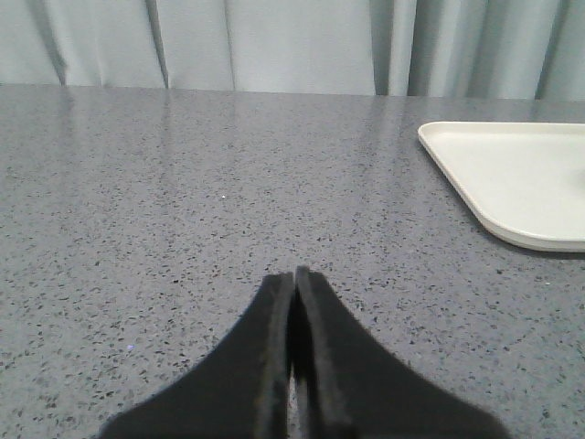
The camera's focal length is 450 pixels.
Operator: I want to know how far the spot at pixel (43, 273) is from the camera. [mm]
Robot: 237mm
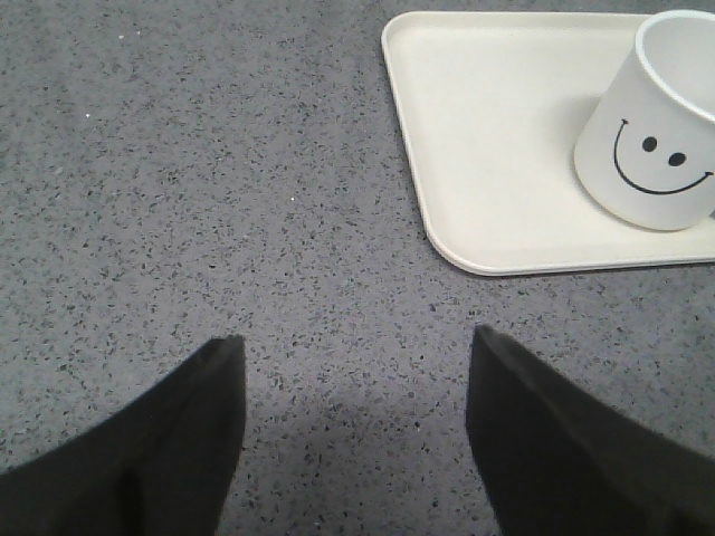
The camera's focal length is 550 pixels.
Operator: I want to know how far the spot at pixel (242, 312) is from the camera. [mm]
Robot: 270mm
